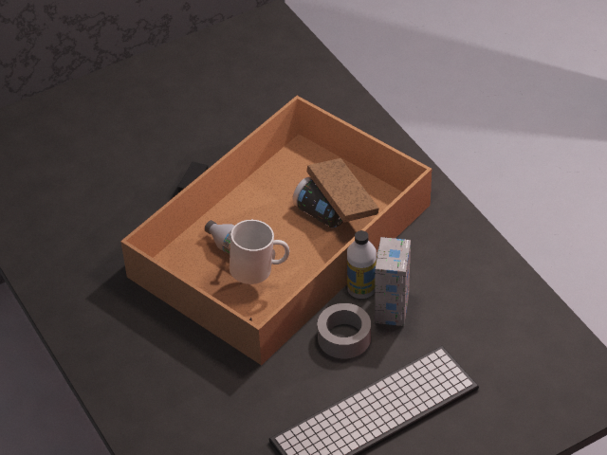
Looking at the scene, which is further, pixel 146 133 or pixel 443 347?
pixel 146 133

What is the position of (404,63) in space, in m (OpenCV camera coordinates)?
(0.317, -0.514, 4.839)

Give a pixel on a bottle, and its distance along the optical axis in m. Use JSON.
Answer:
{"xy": [361, 266], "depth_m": 3.321}

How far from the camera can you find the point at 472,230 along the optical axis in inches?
138.89

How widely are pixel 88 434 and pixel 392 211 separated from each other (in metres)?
1.043

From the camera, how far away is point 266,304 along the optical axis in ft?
11.126

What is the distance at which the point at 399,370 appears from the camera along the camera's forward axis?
3.245m

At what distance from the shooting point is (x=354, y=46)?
16.081 ft

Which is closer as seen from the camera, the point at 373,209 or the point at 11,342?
the point at 373,209

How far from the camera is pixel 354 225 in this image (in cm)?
354.6

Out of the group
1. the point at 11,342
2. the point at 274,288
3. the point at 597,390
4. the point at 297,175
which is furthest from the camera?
the point at 11,342

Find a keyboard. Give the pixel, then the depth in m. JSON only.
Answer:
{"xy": [379, 409], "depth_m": 3.174}

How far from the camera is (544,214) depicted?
4383mm

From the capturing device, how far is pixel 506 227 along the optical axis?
4355 mm

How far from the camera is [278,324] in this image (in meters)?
3.254

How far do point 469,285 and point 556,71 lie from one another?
156.6cm

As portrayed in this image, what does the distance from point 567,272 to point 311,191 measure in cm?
102.9

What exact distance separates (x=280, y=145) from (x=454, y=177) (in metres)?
0.927

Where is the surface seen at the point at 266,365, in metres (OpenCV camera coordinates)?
(-0.080, 0.294, 3.281)
